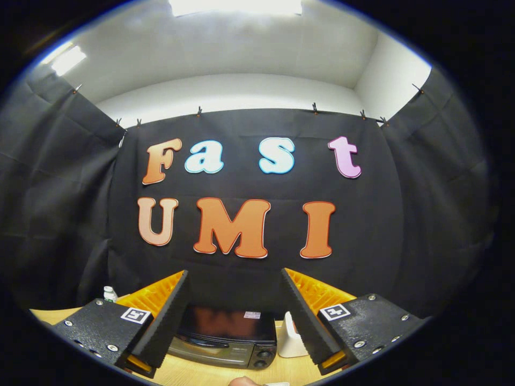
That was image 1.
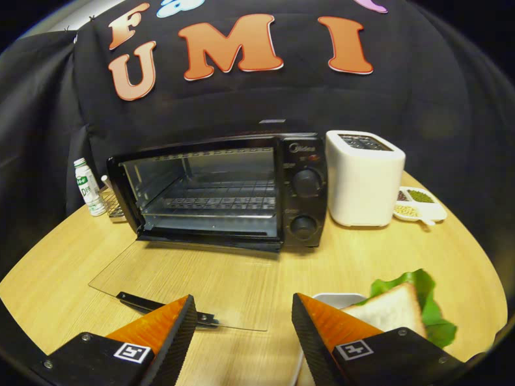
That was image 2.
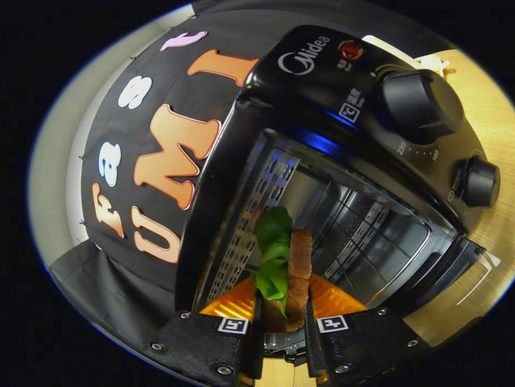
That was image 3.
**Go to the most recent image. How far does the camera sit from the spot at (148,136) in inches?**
~20.7 in

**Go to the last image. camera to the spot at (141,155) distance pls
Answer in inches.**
~21.7 in

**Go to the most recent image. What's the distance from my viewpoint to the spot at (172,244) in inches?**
~25.6 in

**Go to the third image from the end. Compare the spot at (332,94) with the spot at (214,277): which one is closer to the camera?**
the spot at (214,277)

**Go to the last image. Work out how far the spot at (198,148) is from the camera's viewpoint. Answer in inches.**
~20.3 in

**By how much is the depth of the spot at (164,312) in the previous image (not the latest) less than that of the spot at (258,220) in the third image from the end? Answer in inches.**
25.3 in

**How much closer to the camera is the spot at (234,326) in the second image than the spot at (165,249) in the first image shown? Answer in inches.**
20.5 in

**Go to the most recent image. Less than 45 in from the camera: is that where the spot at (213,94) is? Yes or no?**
yes

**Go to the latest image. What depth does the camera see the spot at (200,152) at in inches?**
~20.5 in

